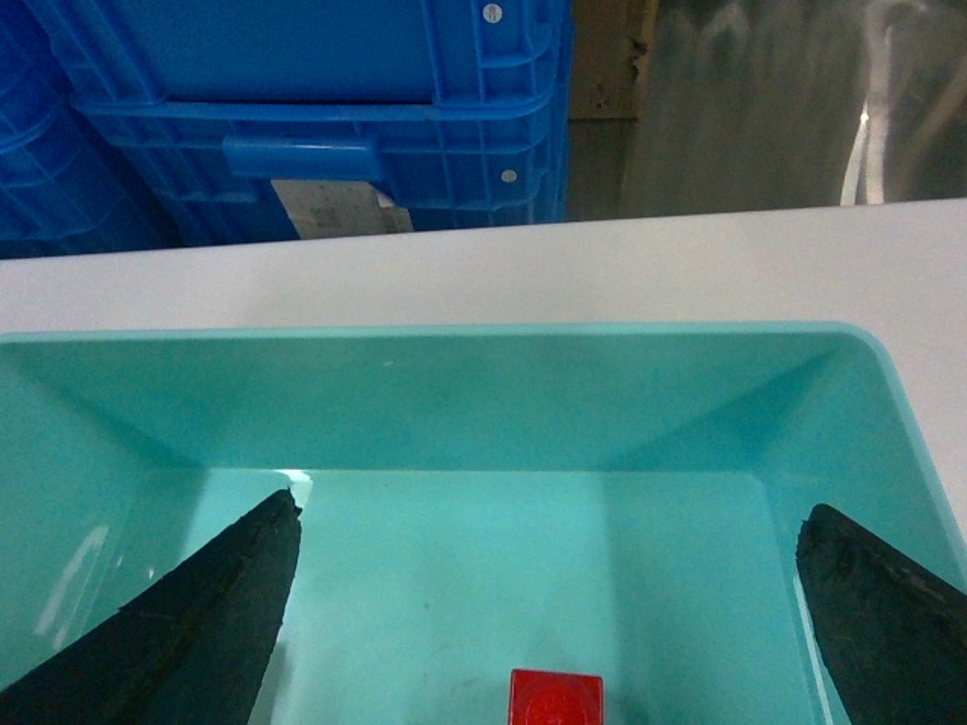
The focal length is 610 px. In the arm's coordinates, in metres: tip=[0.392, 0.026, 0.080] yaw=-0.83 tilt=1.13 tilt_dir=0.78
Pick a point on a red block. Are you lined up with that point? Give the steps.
Red block: pixel (556, 698)
Spot straight below the gripper: (554, 672)
Offset right in the picture ≈ 0.001 m
Offset up in the picture ≈ -0.016 m
Picture right, in the arm's axes = (cos(yaw), sin(yaw)) = (cos(-0.83), sin(-0.83)) = (0.675, -0.738)
Picture up, in the arm's axes = (-sin(yaw), cos(yaw)) = (0.738, 0.675)
Move = offset right × picture right + offset up × picture up = 0.001 × (0.675, -0.738) + (-0.016) × (0.738, 0.675) = (-0.011, -0.012) m
New position = tip + move = (0.392, 0.026) + (-0.011, -0.012) = (0.381, 0.014) m
Distance to move = √((-0.011)² + (-0.012)²) = 0.016 m
Lined up (within 0.02 m)? 0.016 < 0.02, so yes
